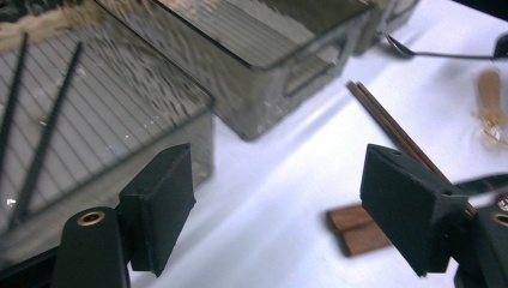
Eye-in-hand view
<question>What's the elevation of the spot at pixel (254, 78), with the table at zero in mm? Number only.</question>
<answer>70</answer>
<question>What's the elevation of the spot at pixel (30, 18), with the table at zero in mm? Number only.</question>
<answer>19</answer>
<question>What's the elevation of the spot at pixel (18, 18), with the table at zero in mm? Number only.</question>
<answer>21</answer>
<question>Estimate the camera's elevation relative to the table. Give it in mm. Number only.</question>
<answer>181</answer>
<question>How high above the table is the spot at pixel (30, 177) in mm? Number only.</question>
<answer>0</answer>
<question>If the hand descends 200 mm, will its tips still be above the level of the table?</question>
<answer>no</answer>
